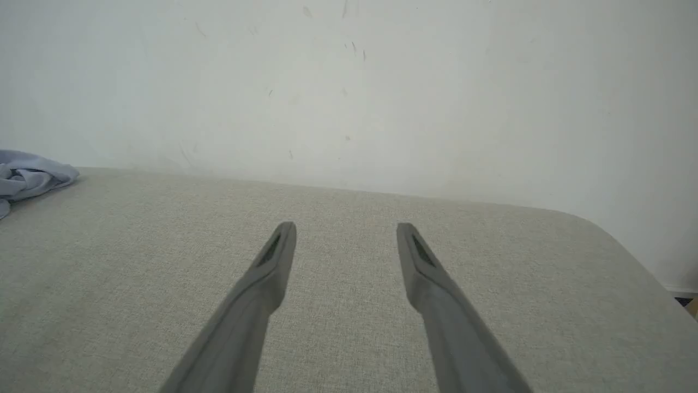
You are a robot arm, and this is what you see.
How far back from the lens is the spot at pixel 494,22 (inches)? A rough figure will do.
It's 16 in away.
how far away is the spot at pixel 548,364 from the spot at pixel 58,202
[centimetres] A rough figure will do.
Close to 64 cm.
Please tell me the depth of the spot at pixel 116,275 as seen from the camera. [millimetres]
About 268 mm.
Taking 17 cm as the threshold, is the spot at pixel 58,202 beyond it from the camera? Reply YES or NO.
YES
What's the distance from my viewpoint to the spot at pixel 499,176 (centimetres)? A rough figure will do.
Roughly 56 cm.
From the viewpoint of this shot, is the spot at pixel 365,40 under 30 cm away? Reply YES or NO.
NO
